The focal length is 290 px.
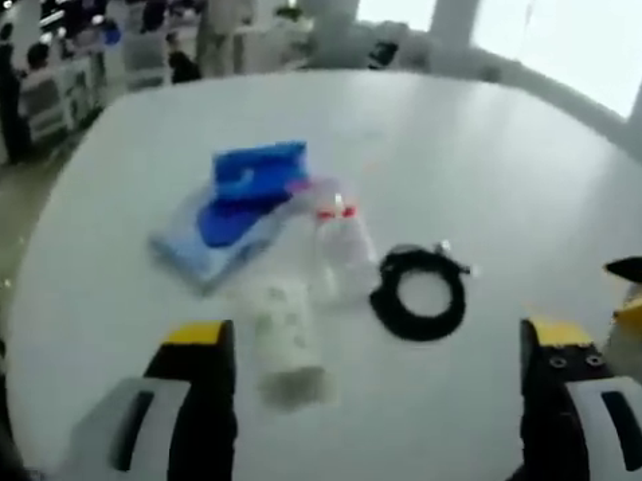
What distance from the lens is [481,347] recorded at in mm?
241

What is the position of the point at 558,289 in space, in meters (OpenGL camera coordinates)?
(0.311, -0.079, -0.283)

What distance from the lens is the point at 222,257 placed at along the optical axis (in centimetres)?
30.3

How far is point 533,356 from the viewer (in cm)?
6.9

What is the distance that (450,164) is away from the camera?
504mm

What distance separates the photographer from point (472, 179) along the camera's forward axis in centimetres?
46.8

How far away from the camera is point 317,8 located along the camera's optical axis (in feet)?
13.41

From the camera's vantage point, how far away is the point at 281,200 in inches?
14.24

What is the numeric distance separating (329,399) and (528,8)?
2.92 metres

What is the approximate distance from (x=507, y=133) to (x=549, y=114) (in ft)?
2.76

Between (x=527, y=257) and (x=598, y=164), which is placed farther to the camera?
(x=598, y=164)

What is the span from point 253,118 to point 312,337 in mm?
540

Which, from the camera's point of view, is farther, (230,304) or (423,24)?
(423,24)

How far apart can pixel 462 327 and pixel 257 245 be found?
9.50 inches

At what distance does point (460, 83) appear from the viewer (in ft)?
3.81

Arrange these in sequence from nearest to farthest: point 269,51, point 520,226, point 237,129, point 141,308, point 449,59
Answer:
point 141,308 → point 520,226 → point 237,129 → point 449,59 → point 269,51

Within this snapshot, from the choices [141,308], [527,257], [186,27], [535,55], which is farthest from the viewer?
[186,27]

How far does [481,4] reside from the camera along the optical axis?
5.568 feet

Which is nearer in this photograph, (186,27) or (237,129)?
(237,129)

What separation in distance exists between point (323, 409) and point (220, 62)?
275.0 cm

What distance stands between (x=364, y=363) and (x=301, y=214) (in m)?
0.21

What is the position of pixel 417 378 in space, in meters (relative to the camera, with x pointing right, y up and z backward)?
(0.079, -0.126, -0.224)

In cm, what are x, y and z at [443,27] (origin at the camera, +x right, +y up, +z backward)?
(122.0, 225.8, -219.9)
